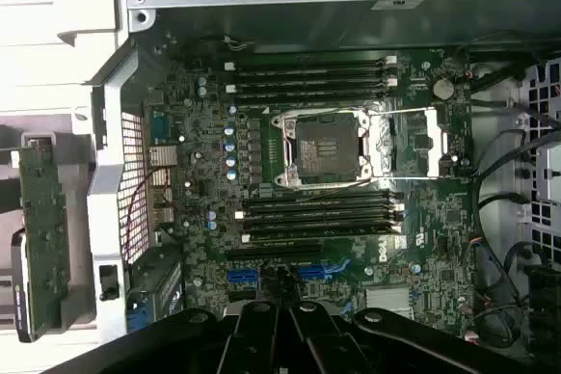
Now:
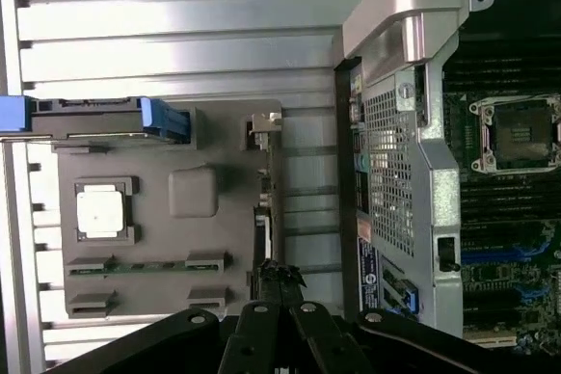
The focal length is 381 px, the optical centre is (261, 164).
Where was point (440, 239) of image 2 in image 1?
[101, 266]
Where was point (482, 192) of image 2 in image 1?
[287, 207]
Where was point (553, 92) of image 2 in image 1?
[361, 104]
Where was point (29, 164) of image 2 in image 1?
out of view
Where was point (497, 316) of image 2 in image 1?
hidden
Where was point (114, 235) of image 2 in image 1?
out of view
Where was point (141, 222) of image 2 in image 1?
out of view
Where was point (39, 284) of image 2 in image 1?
out of view
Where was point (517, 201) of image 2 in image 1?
[324, 217]
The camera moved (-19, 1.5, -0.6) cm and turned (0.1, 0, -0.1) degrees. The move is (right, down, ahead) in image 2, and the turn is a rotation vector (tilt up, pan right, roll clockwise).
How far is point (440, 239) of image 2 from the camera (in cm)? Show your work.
Same point in image 1: (101, 266)
Lens distortion: small
Corrected for the turn = (101, 266) rotated by (-0.1, 0, 0.1) degrees = (101, 266)
Disparity in x = 101 - 440 = -339 px
Pixels from centre = 101 - 261 = -160 px
Depth = (focal length × move right - pixels from centre × move ahead) / disparity = (381 × (-19) - (-160) × (-0.6)) / (-339) = (-7239 - 96) / (-339) = -7335 / (-339) = 21.6 cm
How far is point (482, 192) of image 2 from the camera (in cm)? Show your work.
Same point in image 1: (287, 207)
Lens distortion: small
Corrected for the turn = (287, 207) rotated by (-0.1, 0, 0.1) degrees = (287, 208)
Disparity in x = 287 - 482 = -195 px
Pixels from centre = 287 - 261 = 26 px
Depth = (focal length × move right - pixels from centre × move ahead) / disparity = (381 × (-19) - 26 × (-0.6)) / (-195) = (-7239 - (-15.6)) / (-195) = -7223.4 / (-195) = 37.0 cm
